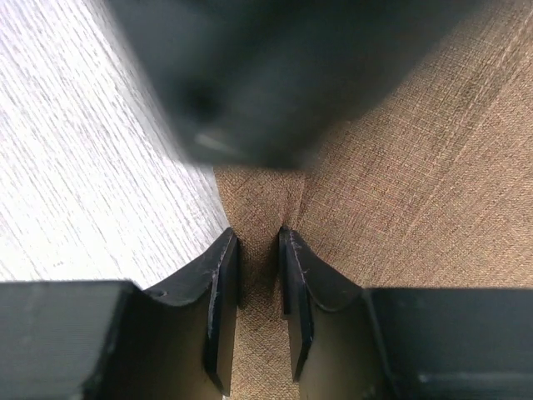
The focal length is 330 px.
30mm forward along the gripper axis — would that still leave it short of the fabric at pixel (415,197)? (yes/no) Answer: No
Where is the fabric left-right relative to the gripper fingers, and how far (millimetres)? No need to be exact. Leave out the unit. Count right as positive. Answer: +72
